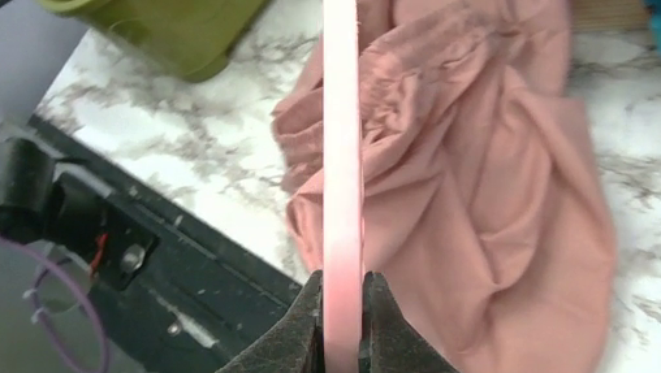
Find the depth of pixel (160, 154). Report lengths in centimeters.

65.4

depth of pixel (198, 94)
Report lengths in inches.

26.0

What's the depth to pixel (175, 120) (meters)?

0.664

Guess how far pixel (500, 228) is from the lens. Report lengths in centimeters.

39.0

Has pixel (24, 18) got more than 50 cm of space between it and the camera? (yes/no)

Yes.

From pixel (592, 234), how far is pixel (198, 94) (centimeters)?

45.9

